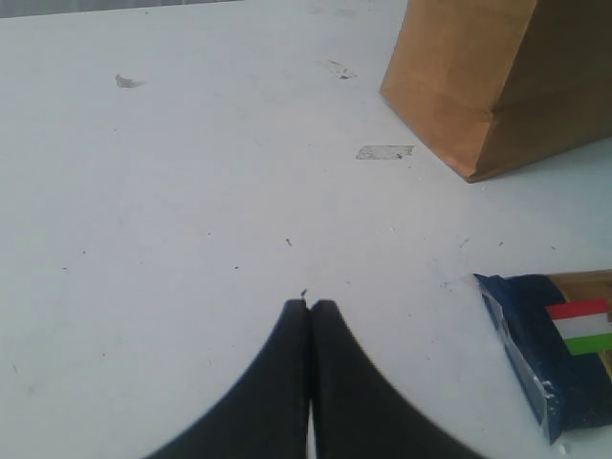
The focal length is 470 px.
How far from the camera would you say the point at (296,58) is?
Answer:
54.1 centimeters
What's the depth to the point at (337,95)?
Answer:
47.8 centimeters
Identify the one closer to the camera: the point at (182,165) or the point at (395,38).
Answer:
the point at (182,165)
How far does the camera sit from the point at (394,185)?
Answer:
36.9 centimeters
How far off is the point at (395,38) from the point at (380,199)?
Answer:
31.8 centimeters
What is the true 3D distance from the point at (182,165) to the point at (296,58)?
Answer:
23.0 centimeters
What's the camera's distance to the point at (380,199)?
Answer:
35.6 centimeters
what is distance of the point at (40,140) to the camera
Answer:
40.1 centimeters
